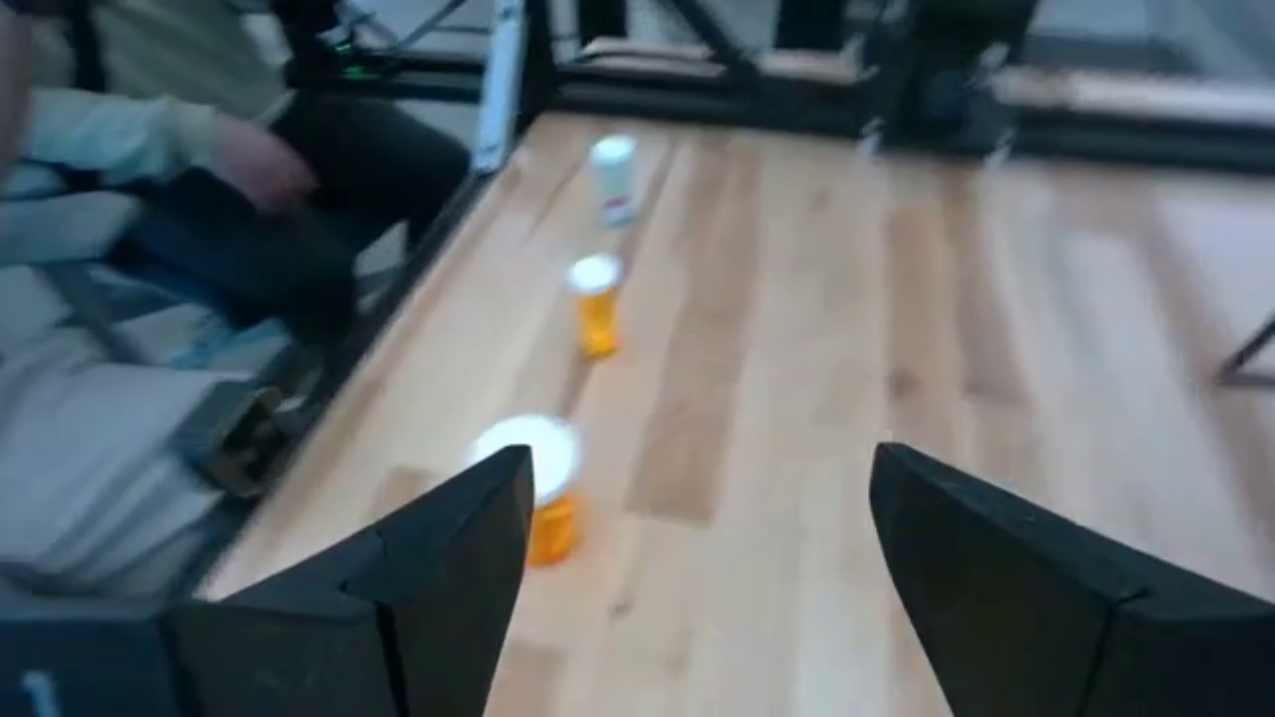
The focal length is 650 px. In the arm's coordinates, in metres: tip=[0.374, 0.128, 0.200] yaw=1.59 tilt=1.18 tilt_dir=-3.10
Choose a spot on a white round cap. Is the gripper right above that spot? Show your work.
White round cap: pixel (612, 150)
Spot straight below the gripper: below the image
Offset right in the image ≈ -0.041 m
Offset up in the image ≈ 0.372 m
Image right, in the arm's axes = (cos(yaw), sin(yaw)) = (cos(1.59), sin(1.59)) = (-0.019, 1.000)
Image up, in the arm's axes = (-sin(yaw), cos(yaw)) = (-1.000, -0.019)
Move = offset right * image right + offset up * image up = -0.041 * (-0.019, 1.000) + 0.372 * (-1.000, -0.019) = (-0.371, -0.048) m
New position = tip + move = (0.374, 0.128) + (-0.371, -0.048) = (0.003, 0.080) m
Length of the move = sqrt((-0.371)^2 + (-0.048)^2) = 0.374 m
Lined up (within 0.02 m)? 0.374 >= 0.02, so no
